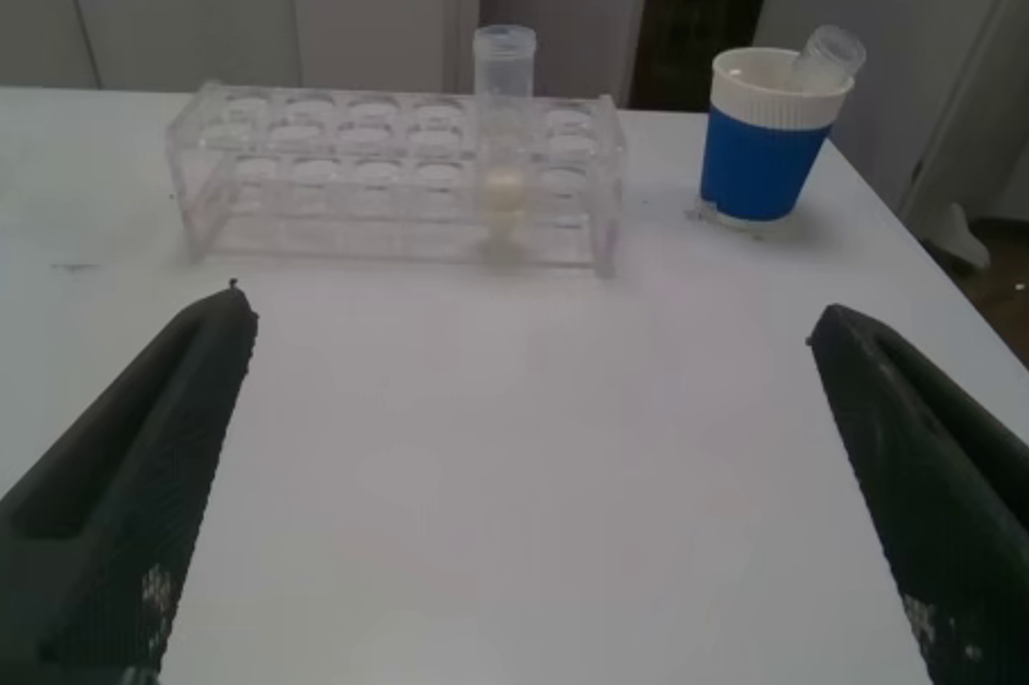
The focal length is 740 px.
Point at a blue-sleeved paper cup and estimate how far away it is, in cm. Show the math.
Pixel: (772, 123)
Endpoints: (718, 216), (792, 53)
Apparent size = √((792 - 718)² + (216 - 53)²) = 179 px
Real size ≈ 10.5 cm
Distance = focal length × real size / apparent size = 740 × 10.5 / 179 = 43.4 cm
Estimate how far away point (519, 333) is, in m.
0.371
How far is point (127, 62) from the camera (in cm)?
137.4
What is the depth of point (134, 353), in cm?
35.3
